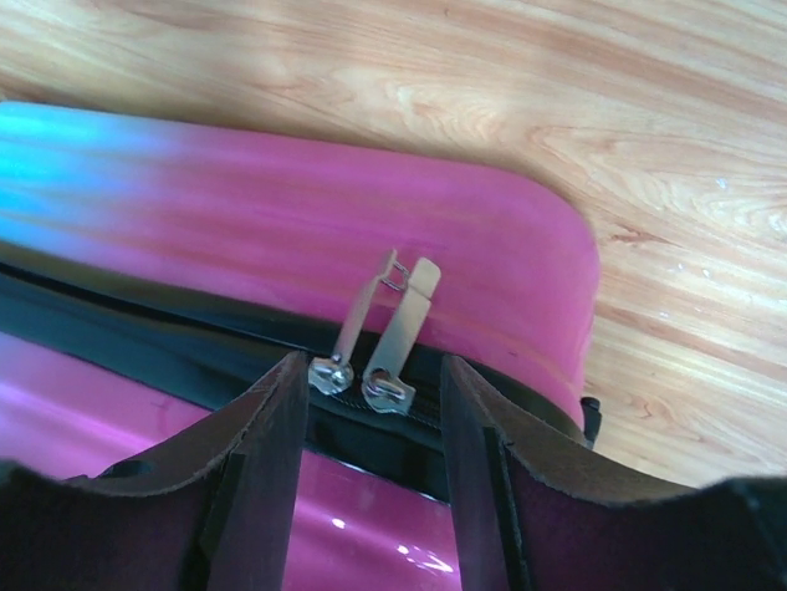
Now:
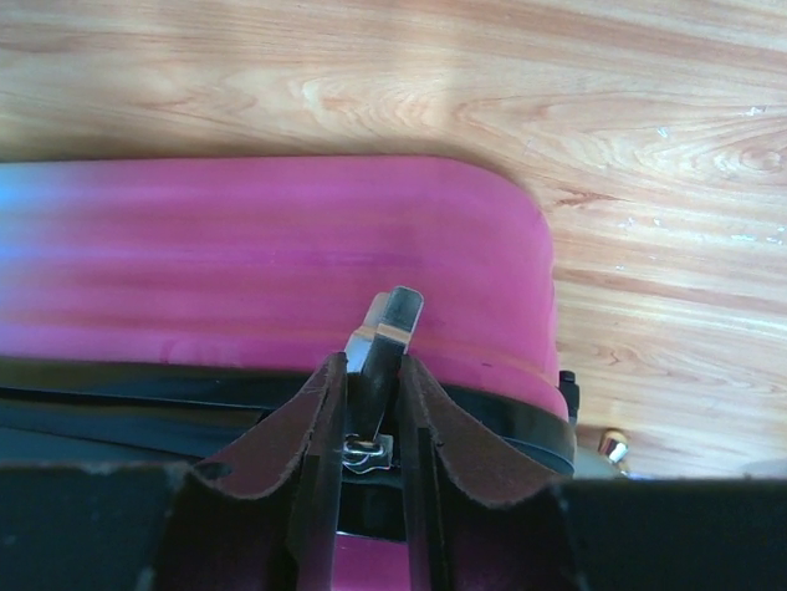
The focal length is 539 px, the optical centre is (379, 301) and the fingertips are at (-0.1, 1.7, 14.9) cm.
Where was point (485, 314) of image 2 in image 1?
[521, 313]
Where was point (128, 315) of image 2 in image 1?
[205, 253]
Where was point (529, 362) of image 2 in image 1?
[556, 367]
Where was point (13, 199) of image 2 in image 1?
[131, 145]
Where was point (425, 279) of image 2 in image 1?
[472, 270]
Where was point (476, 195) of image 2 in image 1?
[535, 209]
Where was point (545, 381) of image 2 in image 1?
[569, 389]
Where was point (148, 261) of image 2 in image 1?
[232, 213]
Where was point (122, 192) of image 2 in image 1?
[223, 154]
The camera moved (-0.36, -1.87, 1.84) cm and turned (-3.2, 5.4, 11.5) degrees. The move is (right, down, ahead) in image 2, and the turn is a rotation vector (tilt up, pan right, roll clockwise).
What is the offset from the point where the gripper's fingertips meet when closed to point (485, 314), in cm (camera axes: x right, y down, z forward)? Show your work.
Match in image 1: (521, 313)
Lens distortion: small
Without the rotation = (521, 313) rotated by (3.2, -5.4, -11.5) degrees = (465, 260)
Disparity in y = 260 − 314 = -54 px
Pixels from centre = 260 − 301 = -41 px
Depth = (focal length × move down − pixels from centre × move ahead) ÷ disparity = (539 × (-1.87) − (-41) × 1.84) ÷ (-54) = (-1007.93 − (-75.44)) ÷ (-54) = -932.49 ÷ (-54) = 17.3 cm
Right of the camera = (x − centre x) × depth ÷ focal length = (485 − 379) × 17.3 ÷ 539 = 3.4 cm
Down from the camera = (y − centre y) × depth ÷ focal length = (314 − 301) × 17.3 ÷ 539 = 0.4 cm
From the fingertips = (right, down, depth) − fingertips = (3.4, 0.4, 17.3) − (-0.1, 1.7, 14.9) = (3.5, -1.3, 2.4) cm
Is that point where the fingertips would close? no
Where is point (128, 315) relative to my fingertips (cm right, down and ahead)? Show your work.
Match in image 1: (205, 253)
Lens distortion: small
Without the rotation = (205, 253) rotated by (3.2, -5.4, -11.5) degrees = (137, 263)
Disparity in y = 263 − 315 = -52 px
Pixels from centre = 263 − 301 = -38 px
Depth = (focal length × move down − pixels from centre × move ahead) ÷ disparity = (539 × (-1.87) − (-38) × 1.84) ÷ (-52) = (-1007.93 − (-69.92)) ÷ (-52) = -938.01 ÷ (-52) = 18.0 cm
Right of the camera = (x − centre x) × depth ÷ focal length = (128 − 379) × 18.0 ÷ 539 = -8.4 cm
Down from the camera = (y − centre y) × depth ÷ focal length = (315 − 301) × 18.0 ÷ 539 = 0.5 cm
From the fingertips = (right, down, depth) − fingertips = (-8.4, 0.5, 18.0) − (-0.1, 1.7, 14.9) = (-8.3, -1.2, 3.1) cm
Is that point where the fingertips would close? no
